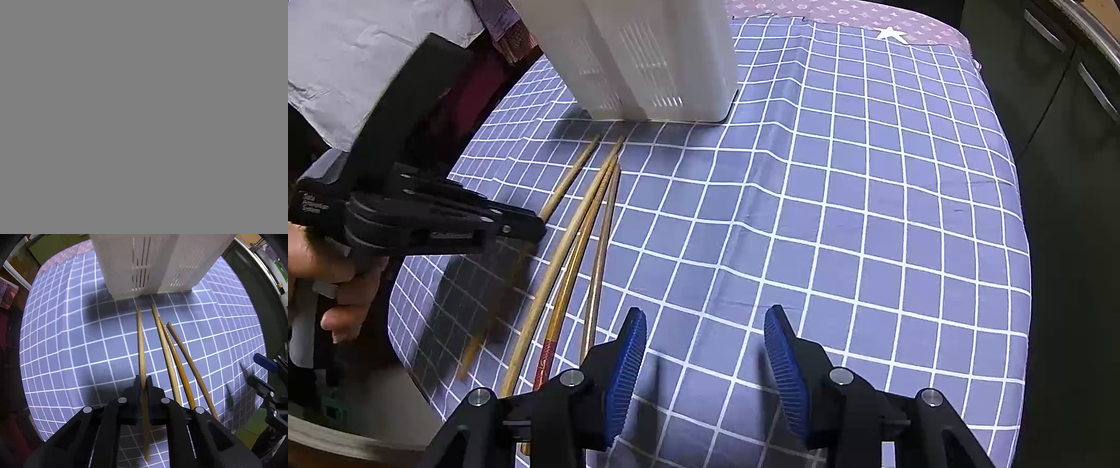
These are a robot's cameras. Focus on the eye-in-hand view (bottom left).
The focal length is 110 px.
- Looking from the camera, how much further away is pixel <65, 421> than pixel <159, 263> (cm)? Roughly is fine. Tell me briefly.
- About 4 centimeters further away.
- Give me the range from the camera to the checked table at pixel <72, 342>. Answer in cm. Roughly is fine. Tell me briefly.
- I'd say 13 centimeters.
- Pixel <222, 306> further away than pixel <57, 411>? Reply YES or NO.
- YES.
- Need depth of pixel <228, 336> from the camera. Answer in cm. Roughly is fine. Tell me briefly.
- That's 15 centimeters.
